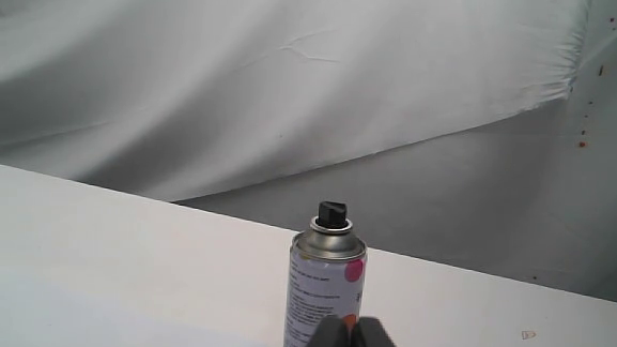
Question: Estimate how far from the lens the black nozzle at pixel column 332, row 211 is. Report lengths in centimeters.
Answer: roughly 39.5 cm

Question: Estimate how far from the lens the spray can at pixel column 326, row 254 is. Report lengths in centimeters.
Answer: roughly 38.5 cm

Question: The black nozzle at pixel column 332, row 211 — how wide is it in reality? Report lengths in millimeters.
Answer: roughly 22 mm

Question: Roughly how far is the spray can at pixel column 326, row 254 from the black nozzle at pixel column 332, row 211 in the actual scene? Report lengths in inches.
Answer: roughly 1.3 in

